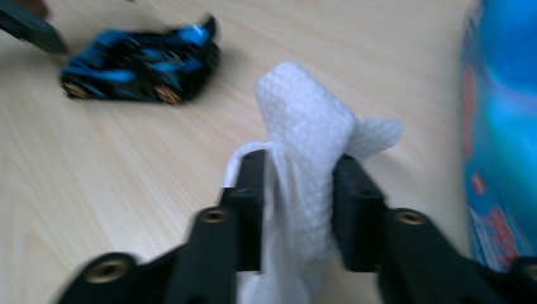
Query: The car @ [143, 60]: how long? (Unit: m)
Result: Looks like 0.125 m.
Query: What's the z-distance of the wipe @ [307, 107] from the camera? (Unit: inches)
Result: Depth: 3.8 in.
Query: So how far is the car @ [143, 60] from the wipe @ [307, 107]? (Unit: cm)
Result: About 15.8 cm.
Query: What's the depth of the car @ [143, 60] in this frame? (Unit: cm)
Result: 20.3 cm from the camera.
